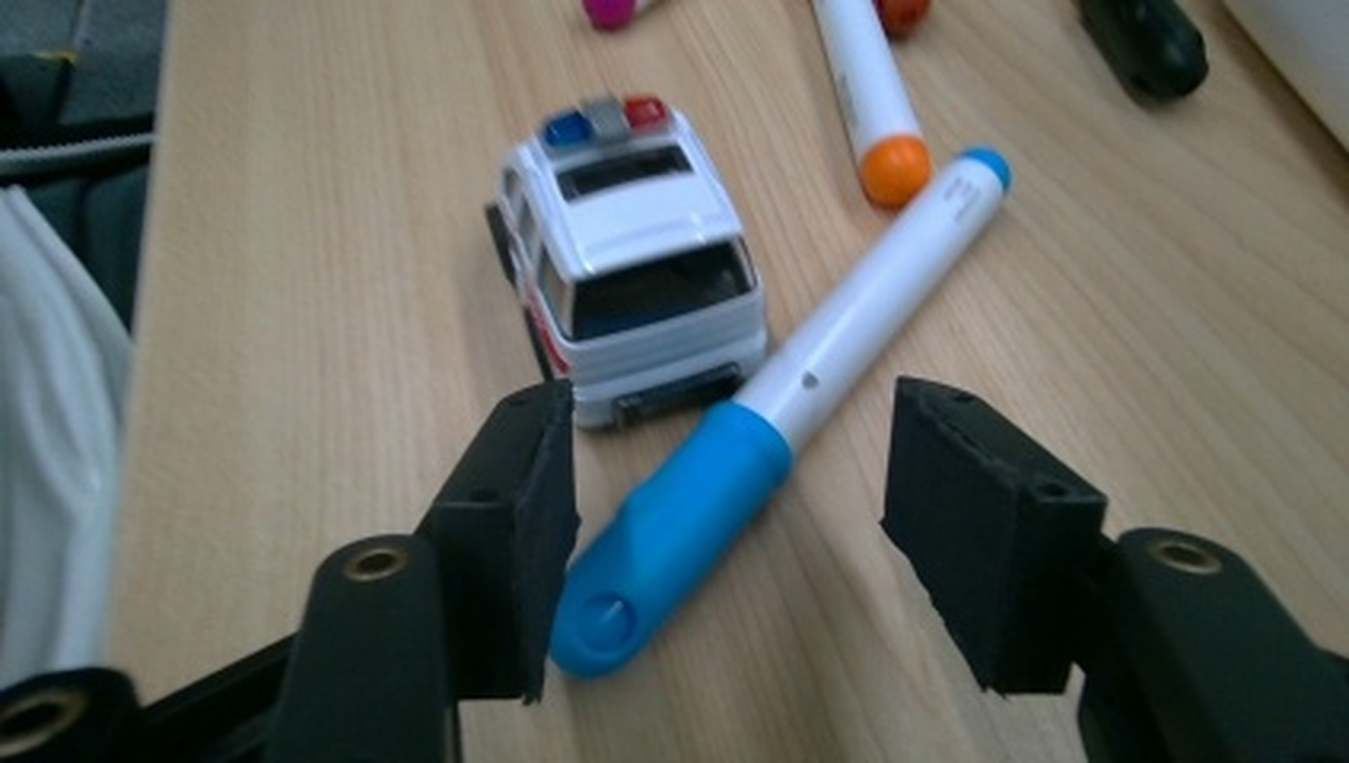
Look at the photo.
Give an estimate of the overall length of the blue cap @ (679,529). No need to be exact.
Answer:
0.05m
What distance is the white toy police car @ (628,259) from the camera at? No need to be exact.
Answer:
0.10m
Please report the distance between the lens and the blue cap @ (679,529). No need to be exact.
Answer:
0.10m
